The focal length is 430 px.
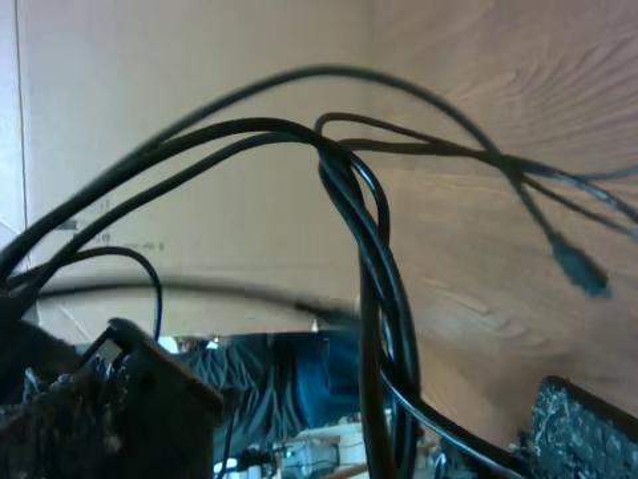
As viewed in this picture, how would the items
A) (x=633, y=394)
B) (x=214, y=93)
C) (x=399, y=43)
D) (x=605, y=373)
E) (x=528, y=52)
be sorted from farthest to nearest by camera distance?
1. (x=214, y=93)
2. (x=399, y=43)
3. (x=528, y=52)
4. (x=605, y=373)
5. (x=633, y=394)

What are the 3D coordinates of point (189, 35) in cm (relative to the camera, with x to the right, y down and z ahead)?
(-25.5, -40.2, 84.7)

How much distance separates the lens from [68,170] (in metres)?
0.846

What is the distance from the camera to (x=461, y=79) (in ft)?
1.916

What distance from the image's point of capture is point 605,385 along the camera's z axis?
37.8 cm

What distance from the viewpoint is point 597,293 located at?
0.383 m

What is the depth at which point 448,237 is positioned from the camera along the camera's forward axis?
0.628 meters

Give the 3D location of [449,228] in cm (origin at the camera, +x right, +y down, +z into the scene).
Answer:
(19.0, -1.6, 62.3)

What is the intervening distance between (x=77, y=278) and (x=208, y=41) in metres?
0.548

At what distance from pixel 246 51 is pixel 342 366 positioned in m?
0.746

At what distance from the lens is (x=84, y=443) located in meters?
0.084

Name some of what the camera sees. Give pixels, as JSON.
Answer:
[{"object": "cables", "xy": [363, 253]}]

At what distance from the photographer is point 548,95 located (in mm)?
435

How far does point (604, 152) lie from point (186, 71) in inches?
29.68

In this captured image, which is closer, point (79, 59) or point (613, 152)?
point (613, 152)

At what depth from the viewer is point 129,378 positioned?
17.9cm

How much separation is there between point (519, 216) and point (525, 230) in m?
0.019

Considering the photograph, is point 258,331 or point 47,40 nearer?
point 47,40
